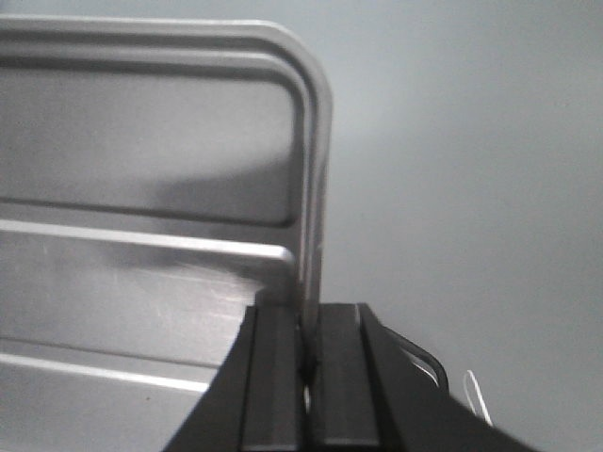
Q1. Say which is more distant from the camera: pixel 153,254 or pixel 339,325.
A1. Pixel 153,254.

Q2. Let me know the depth of pixel 67,244.
A2. 147 millimeters.

Q3. Is it pixel 135,237 or pixel 373,398 that's farther from the camera?
A3. Pixel 135,237.

Q4. What's the camera depth reading for pixel 224,281?
A4. 144 millimeters.

Q5. How far away from the viewer does pixel 149,119 sit?
A5. 131 millimeters.

